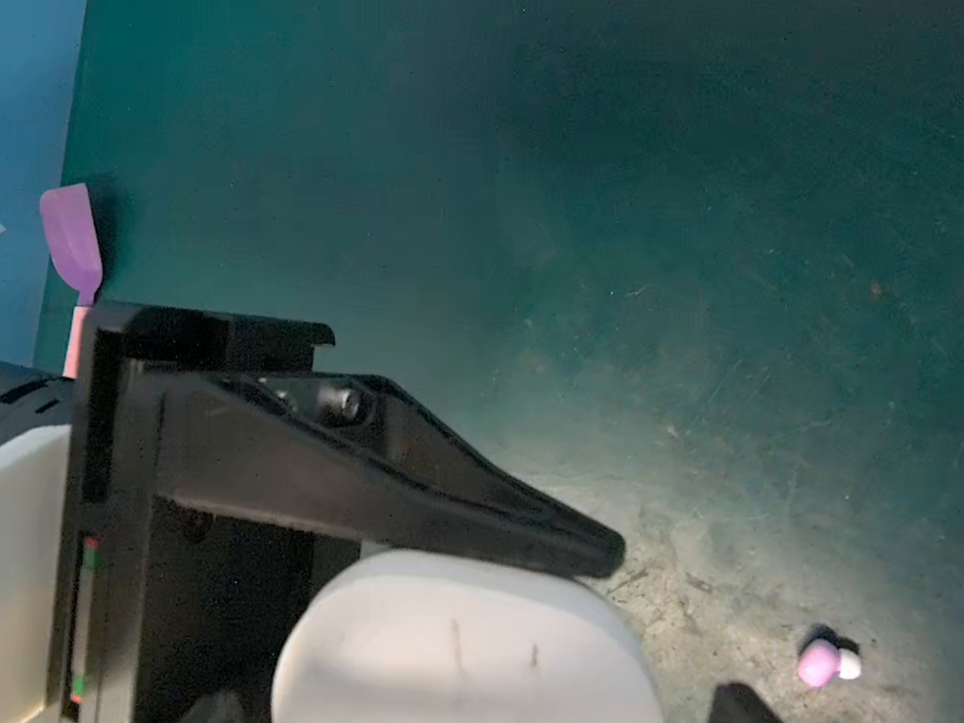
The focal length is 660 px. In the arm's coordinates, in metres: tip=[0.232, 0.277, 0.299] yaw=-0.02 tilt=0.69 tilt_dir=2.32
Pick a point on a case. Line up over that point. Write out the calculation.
Case: pixel (469, 703)
Going straight down, the gripper lands at: (452, 716)
Offset right in the image ≈ 0.002 m
Offset up in the image ≈ 0.002 m
Image right, in the arm's axes = (cos(yaw), sin(yaw)) = (cos(-0.02), sin(-0.02)) = (1.000, -0.020)
Image up, in the arm's axes = (-sin(yaw), cos(yaw)) = (0.020, 1.000)
Move = offset right × image right + offset up × image up = 0.002 × (1.000, -0.020) + 0.002 × (0.020, 1.000) = (0.002, 0.002) m
Target = tip + move = (0.232, 0.277) + (0.002, 0.002) = (0.234, 0.279) m
Distance to move = √(0.002² + 0.002²) = 0.003 m
Lined up to begin with (within 0.02 m)? 0.003 < 0.02, so yes
